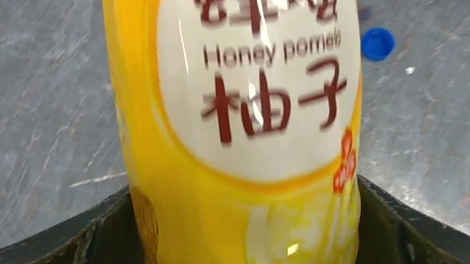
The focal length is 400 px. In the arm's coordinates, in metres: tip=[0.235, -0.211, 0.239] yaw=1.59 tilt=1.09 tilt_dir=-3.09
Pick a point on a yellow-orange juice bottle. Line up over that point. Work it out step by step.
Yellow-orange juice bottle: at (231, 20)
Where the gripper would land: (249, 186)
Offset right in the image ≈ 0.003 m
Offset up in the image ≈ 0.028 m
Image right, in the arm's axes = (cos(yaw), sin(yaw)) = (cos(1.59), sin(1.59)) = (-0.019, 1.000)
Image up, in the arm's axes = (-sin(yaw), cos(yaw)) = (-1.000, -0.019)
Move = offset right × image right + offset up × image up = 0.003 × (-0.019, 1.000) + 0.028 × (-1.000, -0.019) = (-0.028, 0.002) m
New position = tip + move = (0.235, -0.211) + (-0.028, 0.002) = (0.207, -0.209) m
Length of the move = √((-0.028)² + 0.002²) = 0.028 m
Lined up before moving (within 0.02 m)? 0.028 ≥ 0.02, so no
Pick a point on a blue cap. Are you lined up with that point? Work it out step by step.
Blue cap: at (377, 42)
Where the gripper would land: (249, 186)
Offset right in the image ≈ 0.108 m
Offset up in the image ≈ 0.158 m
Image right, in the arm's axes = (cos(yaw), sin(yaw)) = (cos(1.59), sin(1.59)) = (-0.019, 1.000)
Image up, in the arm's axes = (-sin(yaw), cos(yaw)) = (-1.000, -0.019)
Move = offset right × image right + offset up × image up = 0.108 × (-0.019, 1.000) + 0.158 × (-1.000, -0.019) = (-0.160, 0.105) m
New position = tip + move = (0.235, -0.211) + (-0.160, 0.105) = (0.075, -0.106) m
Length of the move = √((-0.160)² + 0.105²) = 0.191 m
Lined up (within 0.02 m)? 0.191 ≥ 0.02, so no
